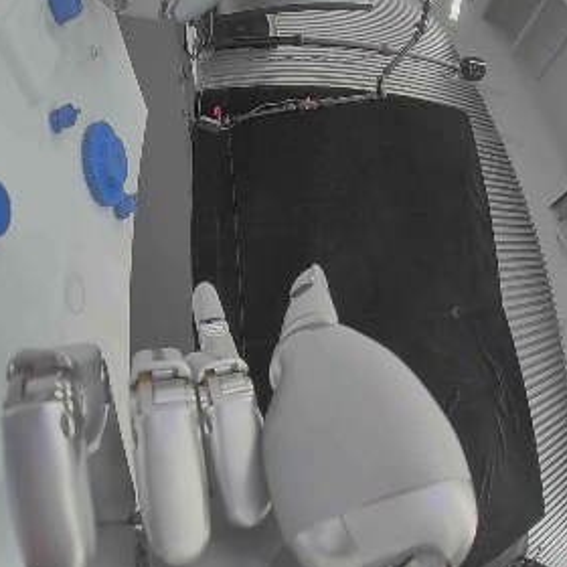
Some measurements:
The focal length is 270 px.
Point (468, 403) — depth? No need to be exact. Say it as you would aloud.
eighty centimetres

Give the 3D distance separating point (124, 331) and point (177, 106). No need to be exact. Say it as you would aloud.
forty-eight centimetres

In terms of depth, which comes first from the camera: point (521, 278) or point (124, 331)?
point (124, 331)

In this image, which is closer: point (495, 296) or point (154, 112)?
point (154, 112)

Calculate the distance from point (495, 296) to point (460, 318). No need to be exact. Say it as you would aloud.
twenty-one centimetres

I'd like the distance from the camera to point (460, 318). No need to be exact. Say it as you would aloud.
eighty-six centimetres

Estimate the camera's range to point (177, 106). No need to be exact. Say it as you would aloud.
fifty-five centimetres

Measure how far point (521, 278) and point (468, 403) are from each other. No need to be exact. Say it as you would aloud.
fifty-four centimetres

